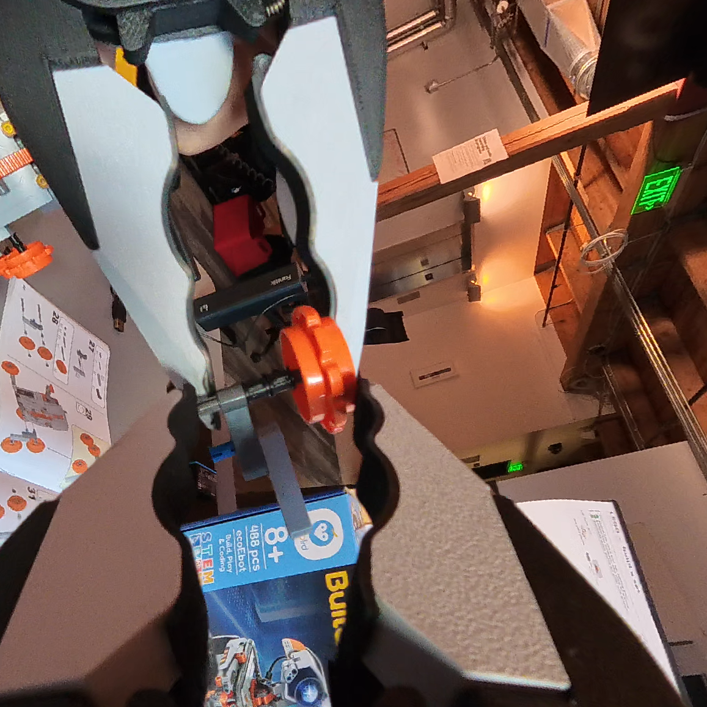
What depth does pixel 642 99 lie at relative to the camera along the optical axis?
360.7cm

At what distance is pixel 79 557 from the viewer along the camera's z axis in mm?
69

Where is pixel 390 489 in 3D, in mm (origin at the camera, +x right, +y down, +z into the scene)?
(6, 28, 94)

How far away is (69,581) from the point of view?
65 mm

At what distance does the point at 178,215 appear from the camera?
2778 millimetres

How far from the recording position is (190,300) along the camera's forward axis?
0.463ft

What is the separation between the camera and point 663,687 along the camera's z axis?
0.203ft

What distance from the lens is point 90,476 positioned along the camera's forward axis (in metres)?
0.088

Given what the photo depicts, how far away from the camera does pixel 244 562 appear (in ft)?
1.310

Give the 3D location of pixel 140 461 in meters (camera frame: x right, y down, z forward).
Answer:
(-0.045, 0.023, 0.093)

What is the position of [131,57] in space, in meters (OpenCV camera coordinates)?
(-0.059, -0.072, 0.132)

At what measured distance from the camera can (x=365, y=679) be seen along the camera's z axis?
317mm
